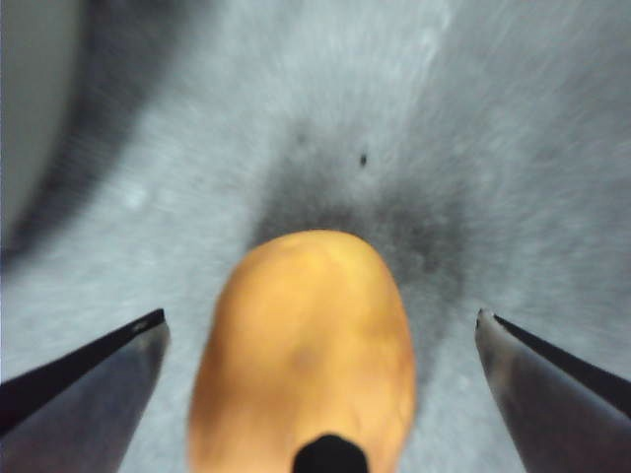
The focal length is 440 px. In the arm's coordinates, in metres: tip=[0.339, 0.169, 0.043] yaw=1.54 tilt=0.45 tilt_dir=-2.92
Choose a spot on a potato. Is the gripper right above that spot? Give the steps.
Potato: at (307, 345)
Going straight down, the gripper lands at: (322, 320)
Error right in the image ~ 0.000 m
Error up in the image ~ -0.001 m
Image right, in the arm's axes = (cos(yaw), sin(yaw)) = (cos(1.54), sin(1.54)) = (0.031, 1.000)
Image up, in the arm's axes = (-sin(yaw), cos(yaw)) = (-1.000, 0.031)
Move = error right * image right + error up * image up = 0.000 * (0.031, 1.000) + (-0.001) * (-1.000, 0.031) = (0.001, 0.000) m
New position = tip + move = (0.339, 0.169) + (0.001, 0.000) = (0.340, 0.169) m
Distance to move = sqrt(0.001**2 + 0.000**2) = 0.001 m
Lined up (within 0.02 m)? 0.001 < 0.02, so yes
